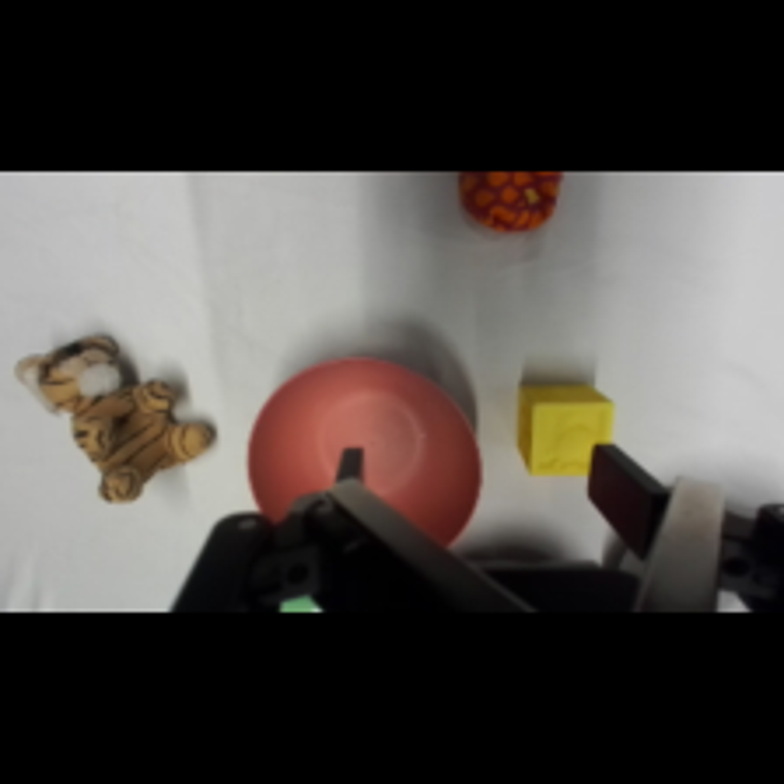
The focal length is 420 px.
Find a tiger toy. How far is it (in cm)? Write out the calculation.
Pixel: (131, 435)
Edge pixels: (71, 344), (159, 466)
Apparent size = √((159 - 71)² + (466 - 344)²) = 150 px
Real size ≈ 11.7 cm
Distance from the camera = focal length · real size / apparent size = 420 · 11.7 / 150 = 32.8 cm
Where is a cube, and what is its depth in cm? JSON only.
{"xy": [561, 428], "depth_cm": 30.5}
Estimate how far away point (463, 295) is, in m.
0.33
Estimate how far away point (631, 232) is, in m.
0.31
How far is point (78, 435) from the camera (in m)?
0.30
